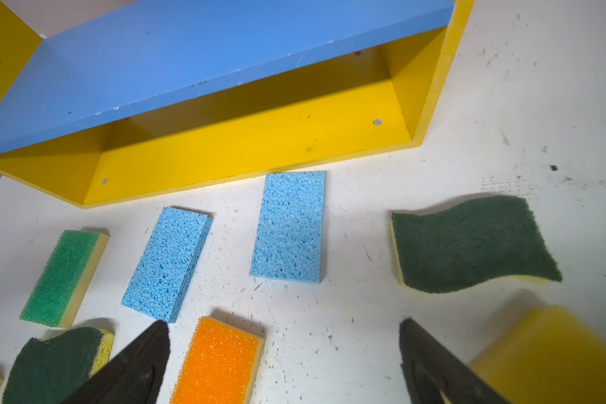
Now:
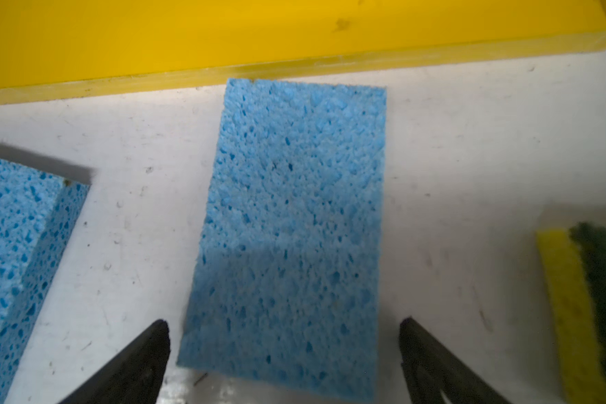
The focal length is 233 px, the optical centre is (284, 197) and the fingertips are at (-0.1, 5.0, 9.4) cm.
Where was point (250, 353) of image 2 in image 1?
[274, 268]
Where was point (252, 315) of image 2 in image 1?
[275, 256]
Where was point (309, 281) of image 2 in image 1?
[294, 243]
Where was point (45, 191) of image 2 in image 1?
[200, 220]
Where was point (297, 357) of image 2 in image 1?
[291, 268]
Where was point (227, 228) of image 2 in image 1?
[266, 227]
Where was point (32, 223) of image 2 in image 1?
[196, 231]
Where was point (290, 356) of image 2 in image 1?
[288, 269]
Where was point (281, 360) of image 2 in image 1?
[285, 270]
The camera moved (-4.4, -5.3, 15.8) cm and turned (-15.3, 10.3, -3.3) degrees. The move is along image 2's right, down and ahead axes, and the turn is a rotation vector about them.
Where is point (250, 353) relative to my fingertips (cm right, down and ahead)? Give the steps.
In image 1: (274, 268)
Lens distortion: small
With the camera's turn undone = (274, 268) rotated by (15.3, -10.3, 3.3) degrees = (230, 203)
Disparity in y = 203 - 353 = -150 px
Pixels from centre = 203 - 197 = 6 px
Depth = (focal length * move down - pixels from centre * move ahead) / disparity = (233 * (-5.3) - 6 * 15.8) / (-150) = (-1234.9 - 94.8) / (-150) = -1329.7 / (-150) = 8.9 cm
Right of the camera ~ -1.3 cm
Down from the camera ~ 5.6 cm
From the fingertips = (right, down, depth) - fingertips = (-1.3, 5.6, 8.9) - (-0.1, 5.0, 9.4) = (-1.2, 0.6, -0.5) cm
Between the fingers? yes
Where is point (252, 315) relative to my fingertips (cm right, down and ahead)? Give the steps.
In image 1: (275, 256)
Lens distortion: small
With the camera's turn undone = (275, 256) rotated by (15.3, -10.3, 3.3) degrees = (231, 191)
Disparity in y = 191 - 315 = -124 px
Pixels from centre = 191 - 197 = -6 px
Depth = (focal length * move down - pixels from centre * move ahead) / disparity = (233 * (-5.3) - (-6) * 15.8) / (-124) = (-1234.9 - (-94.8)) / (-124) = -1140.1 / (-124) = 9.2 cm
Right of the camera ~ -1.3 cm
Down from the camera ~ 4.4 cm
From the fingertips = (right, down, depth) - fingertips = (-1.3, 4.4, 9.2) - (-0.1, 5.0, 9.4) = (-1.2, -0.6, -0.2) cm
Between the fingers? yes
